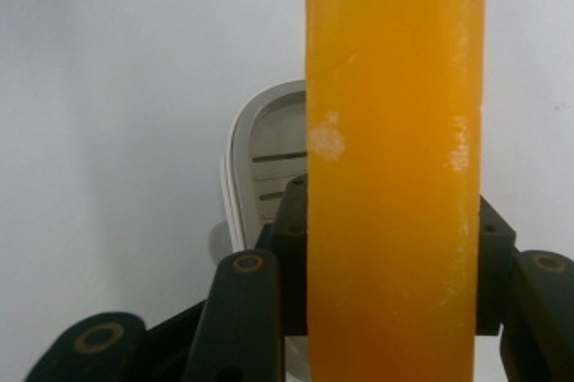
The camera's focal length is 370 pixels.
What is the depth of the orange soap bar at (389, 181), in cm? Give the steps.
Actual size ≈ 3.2 cm
Endpoints: (309, 181), (478, 181)
Size in the image = 478 - 309 = 169 px
Distance = focal length × actual size / size in the image = 370 × 3.2 / 169 = 7.0 cm
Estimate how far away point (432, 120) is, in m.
0.067
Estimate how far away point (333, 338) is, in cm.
7.2
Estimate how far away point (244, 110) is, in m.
0.146
